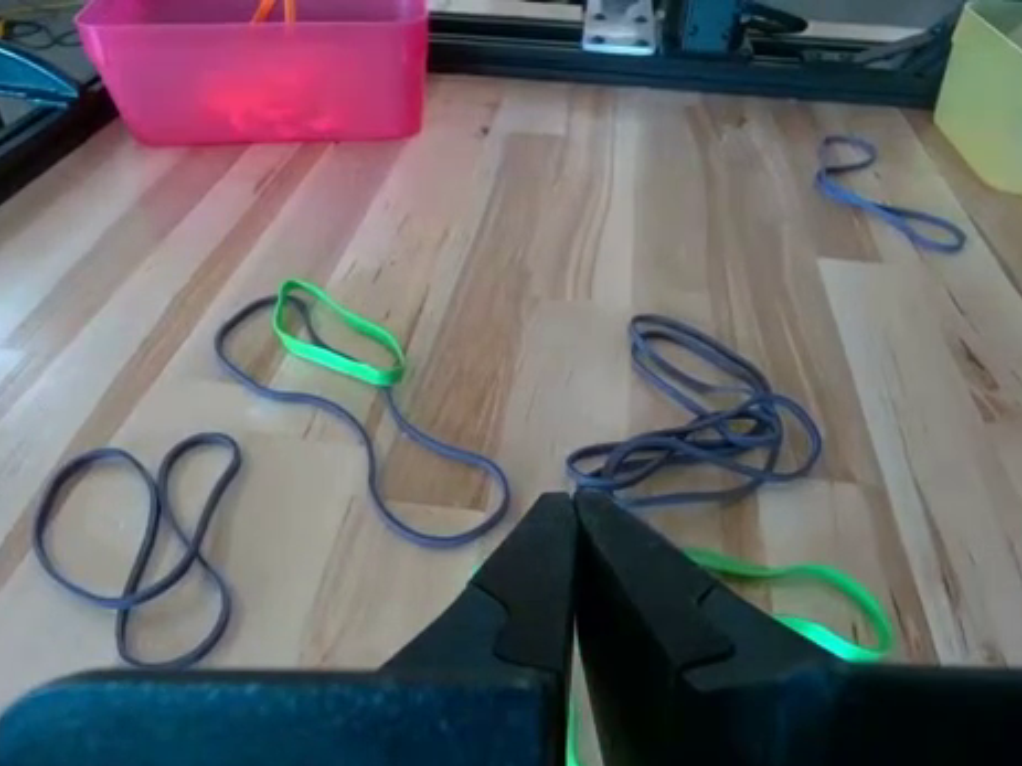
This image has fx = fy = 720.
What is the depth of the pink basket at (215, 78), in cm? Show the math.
Physical size ≈ 17.1 cm
Edges: (100, 72), (424, 72)
Apparent size = 424 - 100 = 324 px
Distance from the camera = focal length · physical size / apparent size = 720 · 17.1 / 324 = 38.0 cm
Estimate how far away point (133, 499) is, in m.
0.23
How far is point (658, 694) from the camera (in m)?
0.06
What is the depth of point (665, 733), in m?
0.06
